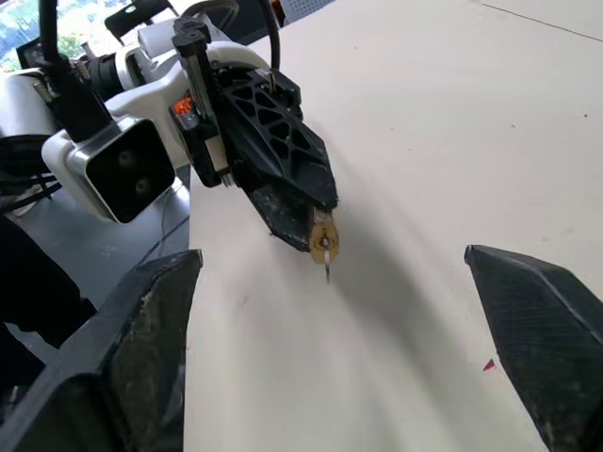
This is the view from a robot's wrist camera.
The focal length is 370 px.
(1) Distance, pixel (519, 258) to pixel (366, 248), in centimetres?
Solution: They're about 16.7 cm apart.
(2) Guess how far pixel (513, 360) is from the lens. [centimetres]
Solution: I'd estimate 8.0 cm.
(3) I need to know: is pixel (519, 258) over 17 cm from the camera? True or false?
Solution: false
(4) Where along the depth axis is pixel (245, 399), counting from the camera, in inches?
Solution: About 8.2 in from the camera.
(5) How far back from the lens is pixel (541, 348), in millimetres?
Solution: Estimated at 71 mm.
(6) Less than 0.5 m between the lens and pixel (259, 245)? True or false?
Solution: true
